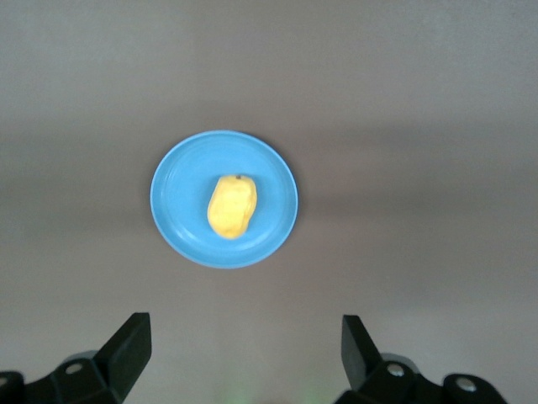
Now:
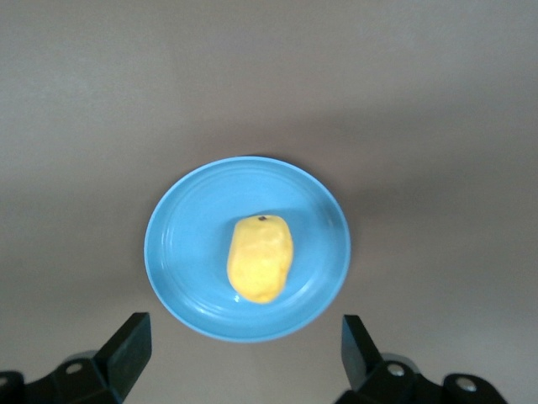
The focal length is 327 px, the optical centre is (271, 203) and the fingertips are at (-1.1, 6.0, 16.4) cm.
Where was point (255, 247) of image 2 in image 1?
[230, 196]
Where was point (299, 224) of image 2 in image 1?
[265, 188]
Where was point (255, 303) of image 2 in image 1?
[223, 237]
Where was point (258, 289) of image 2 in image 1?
[226, 225]
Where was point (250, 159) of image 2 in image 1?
[239, 135]
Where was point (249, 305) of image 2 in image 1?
[218, 238]
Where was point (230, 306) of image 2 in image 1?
[205, 237]
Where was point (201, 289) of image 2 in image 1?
[186, 221]
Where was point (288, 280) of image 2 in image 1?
[250, 226]
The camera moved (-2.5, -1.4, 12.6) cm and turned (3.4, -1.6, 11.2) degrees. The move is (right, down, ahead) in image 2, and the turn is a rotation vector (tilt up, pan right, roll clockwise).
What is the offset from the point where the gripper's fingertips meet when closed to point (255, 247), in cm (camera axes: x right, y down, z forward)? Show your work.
Same point in image 1: (230, 196)
Lens distortion: small
Without the rotation = (230, 196) rotated by (-3.4, 1.6, -11.2) degrees = (240, 222)
Disparity in y = 222 − 247 = -25 px
Pixels from centre = 222 − 203 = 19 px
Depth = (focal length × move down − pixels from centre × move ahead) ÷ disparity = (327 × (-1.4) − 19 × 12.6) ÷ (-25) = (-457.8 − 239.4) ÷ (-25) = -697.2 ÷ (-25) = 27.9 cm
Right of the camera = (x − centre x) × depth ÷ focal length = (255 − 271) × 27.9 ÷ 327 = -1.4 cm
Down from the camera = (y − centre y) × depth ÷ focal length = (247 − 203) × 27.9 ÷ 327 = 3.8 cm
Offset = (right, down, depth) − fingertips = (-1.4, 3.8, 27.9) − (-1.1, 6.0, 16.4) = (-0.3, -2.2, 11.5) cm
If I closed now, would that point be between the fingertips? no
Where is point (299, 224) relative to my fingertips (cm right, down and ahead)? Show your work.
Same point in image 1: (265, 188)
Lens distortion: small
Without the rotation = (265, 188) rotated by (-3.4, 1.6, -11.2) degrees = (273, 208)
Disparity in x = 273 − 299 = -26 px
Pixels from centre = 273 − 271 = 2 px
Depth = (focal length × move right − pixels from centre × move ahead) ÷ disparity = (327 × (-2.5) − 2 × 12.6) ÷ (-26) = (-817.5 − 25.2) ÷ (-26) = -842.7 ÷ (-26) = 32.4 cm
Right of the camera = (x − centre x) × depth ÷ focal length = (299 − 271) × 32.4 ÷ 327 = 2.8 cm
Down from the camera = (y − centre y) × depth ÷ focal length = (224 − 203) × 32.4 ÷ 327 = 2.1 cm
Offset = (right, down, depth) − fingertips = (2.8, 2.1, 32.4) − (-1.1, 6.0, 16.4) = (3.9, -3.9, 16.0) cm
If I closed now, would that point be between the fingertips? no
